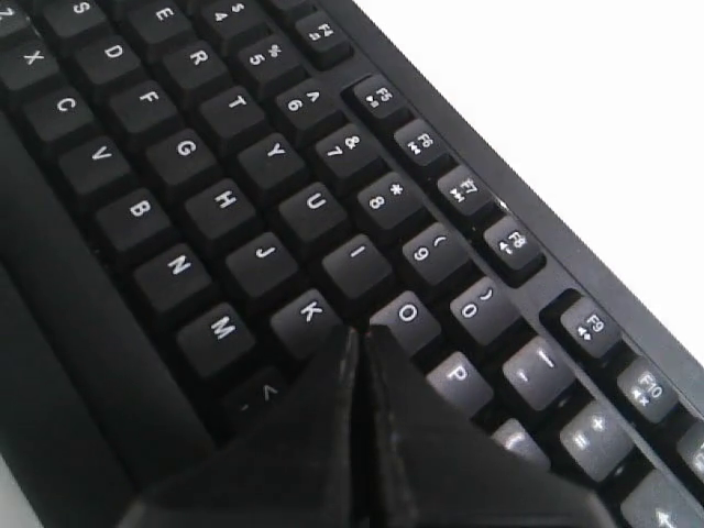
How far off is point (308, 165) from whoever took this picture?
Roughly 0.153 m.

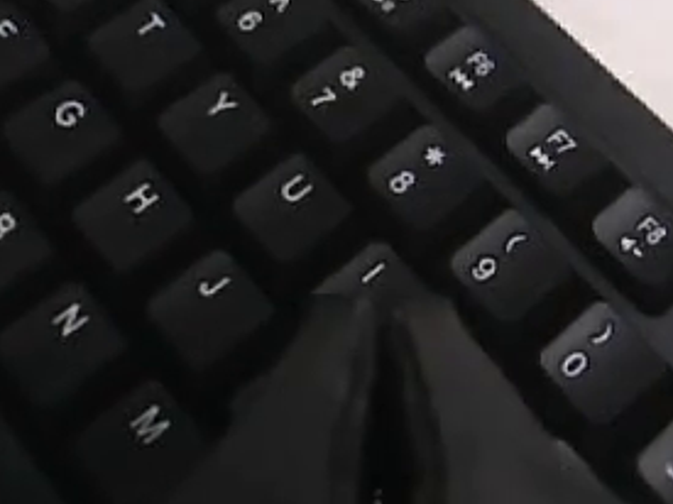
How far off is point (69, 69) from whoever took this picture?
Roughly 0.196 m.

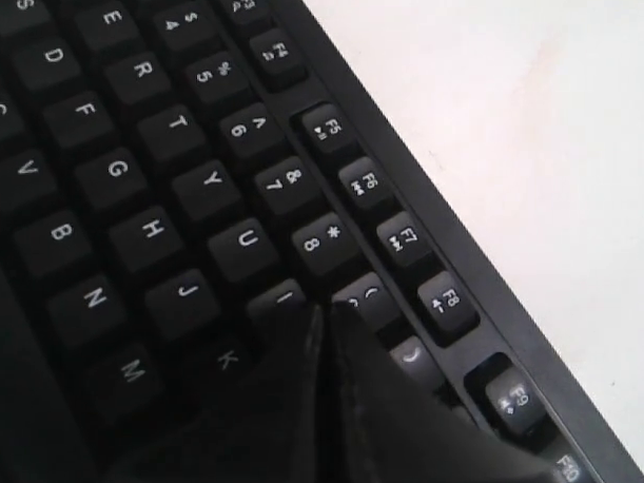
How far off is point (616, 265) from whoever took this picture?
Roughly 0.179 m.

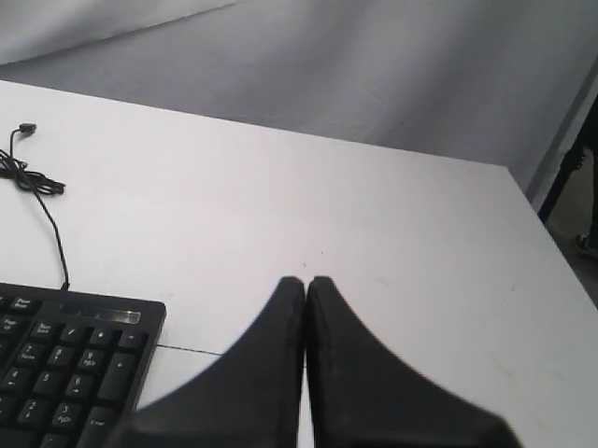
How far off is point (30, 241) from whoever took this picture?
Roughly 0.415 m.

